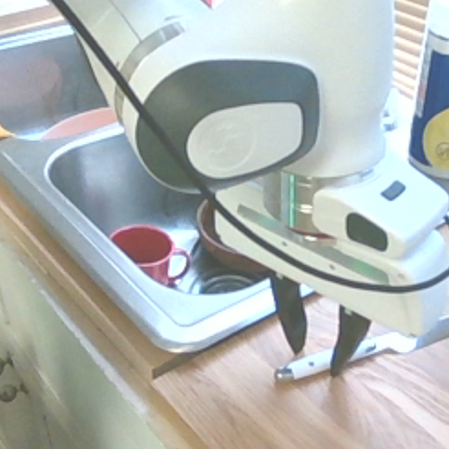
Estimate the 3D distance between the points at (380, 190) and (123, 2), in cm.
20.8
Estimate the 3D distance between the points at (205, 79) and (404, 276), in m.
0.189
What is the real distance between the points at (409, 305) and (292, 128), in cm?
15.6
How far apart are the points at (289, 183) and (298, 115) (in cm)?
7.4
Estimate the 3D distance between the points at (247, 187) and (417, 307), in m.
0.158
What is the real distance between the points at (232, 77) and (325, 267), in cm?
19.4
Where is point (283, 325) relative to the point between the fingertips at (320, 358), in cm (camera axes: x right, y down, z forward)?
-3.2, -2.9, -0.5
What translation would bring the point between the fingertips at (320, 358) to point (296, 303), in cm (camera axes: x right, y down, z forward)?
-2.3, -5.0, -2.1
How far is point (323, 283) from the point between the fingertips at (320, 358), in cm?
11.0
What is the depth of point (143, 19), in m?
0.449
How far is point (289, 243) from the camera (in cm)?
55.3
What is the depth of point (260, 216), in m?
0.566
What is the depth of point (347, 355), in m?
0.582
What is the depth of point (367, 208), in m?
0.465
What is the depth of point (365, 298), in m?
0.521
